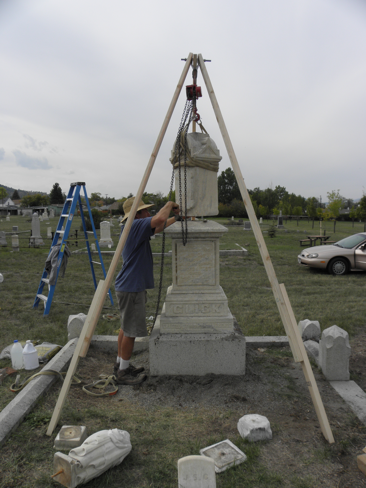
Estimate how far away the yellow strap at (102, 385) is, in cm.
343.0
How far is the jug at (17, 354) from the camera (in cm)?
402.4
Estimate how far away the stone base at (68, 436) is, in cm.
263.4
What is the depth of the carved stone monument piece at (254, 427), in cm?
272.2
